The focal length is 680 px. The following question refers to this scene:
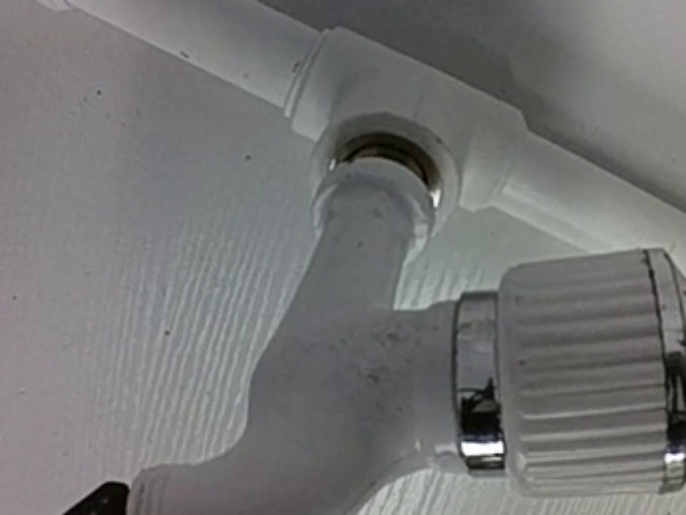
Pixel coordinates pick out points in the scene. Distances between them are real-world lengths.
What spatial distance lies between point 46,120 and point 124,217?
0.145ft

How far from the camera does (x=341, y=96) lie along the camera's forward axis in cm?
18.3

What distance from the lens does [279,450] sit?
9.2cm

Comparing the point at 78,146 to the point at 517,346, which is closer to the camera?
the point at 517,346

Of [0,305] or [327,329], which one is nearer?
[327,329]

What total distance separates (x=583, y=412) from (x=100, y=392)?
0.199 m

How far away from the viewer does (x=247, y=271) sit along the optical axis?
8.89 inches

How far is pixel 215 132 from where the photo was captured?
217 mm

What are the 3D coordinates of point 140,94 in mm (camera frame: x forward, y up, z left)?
(215, 52, 69)

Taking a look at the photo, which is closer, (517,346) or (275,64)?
(517,346)

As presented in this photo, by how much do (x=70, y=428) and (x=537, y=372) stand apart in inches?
8.28

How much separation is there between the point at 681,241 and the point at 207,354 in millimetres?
161

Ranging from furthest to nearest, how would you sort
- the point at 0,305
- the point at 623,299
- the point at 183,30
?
the point at 0,305 → the point at 183,30 → the point at 623,299

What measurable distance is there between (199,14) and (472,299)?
128mm

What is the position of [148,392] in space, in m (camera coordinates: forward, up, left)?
(0.238, -0.049, 0.071)

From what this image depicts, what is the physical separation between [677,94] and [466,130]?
8.6 cm

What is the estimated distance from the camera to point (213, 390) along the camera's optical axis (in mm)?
236

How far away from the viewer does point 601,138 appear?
0.211 meters

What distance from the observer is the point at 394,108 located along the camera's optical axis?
0.174 meters

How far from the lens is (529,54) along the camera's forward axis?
20.6cm

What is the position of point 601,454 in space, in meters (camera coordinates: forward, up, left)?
(0.084, -0.027, -0.034)

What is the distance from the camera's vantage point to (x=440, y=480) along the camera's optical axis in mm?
239

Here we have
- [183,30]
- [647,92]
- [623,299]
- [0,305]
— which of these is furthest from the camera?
[0,305]
